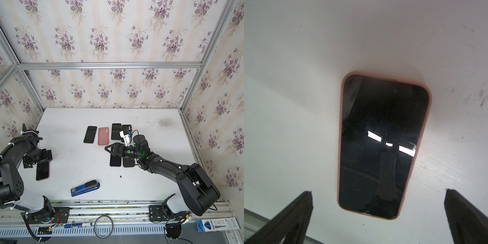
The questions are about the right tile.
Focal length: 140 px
Query: If the end effector travels 2.2 cm straight along where it's pointed, does it stop short of the phone at (382, 143)? (Y/N)
Result: Y
Query: In tool terms, how much left/right and up/down until the tool tip points at the phone at (382, 143)? A rough figure will do.
Result: 0 cm right and 1 cm up should do it.
